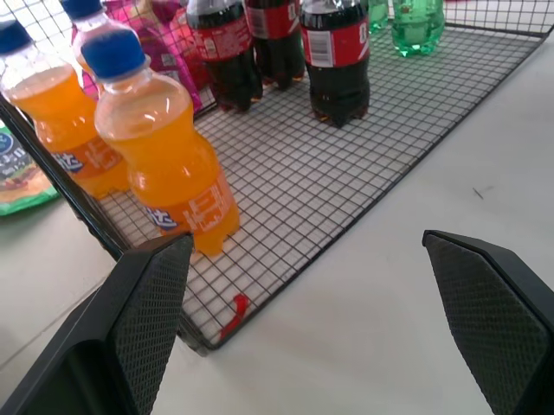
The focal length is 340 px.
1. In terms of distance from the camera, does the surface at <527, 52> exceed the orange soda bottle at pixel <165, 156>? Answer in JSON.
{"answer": true}
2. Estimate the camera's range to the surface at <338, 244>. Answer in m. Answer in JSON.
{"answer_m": 0.247}
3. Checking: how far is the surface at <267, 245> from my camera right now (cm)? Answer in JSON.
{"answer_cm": 26.3}
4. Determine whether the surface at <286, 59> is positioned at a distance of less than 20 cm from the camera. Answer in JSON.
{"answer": false}
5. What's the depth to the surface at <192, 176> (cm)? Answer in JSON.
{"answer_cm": 21.6}
